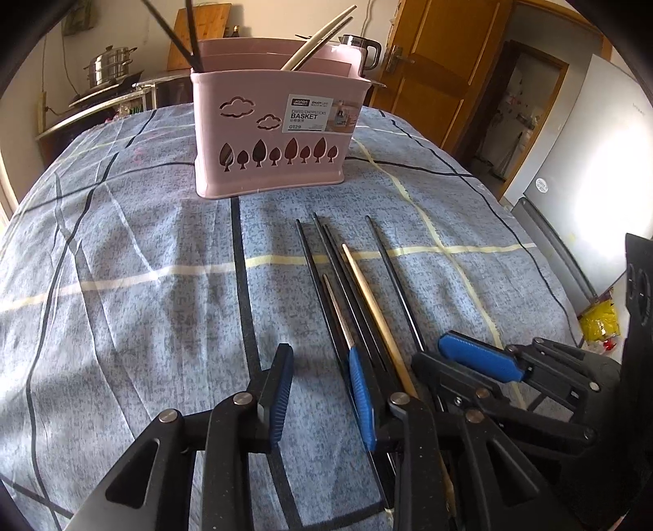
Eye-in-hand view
| the spot at (442, 438) depth estimate (millimeters) | 63 |
| distance camera to the spot at (510, 169) (millimeters) | 2689 |
| the spot at (353, 311) range from camera (millimeters) | 150 |
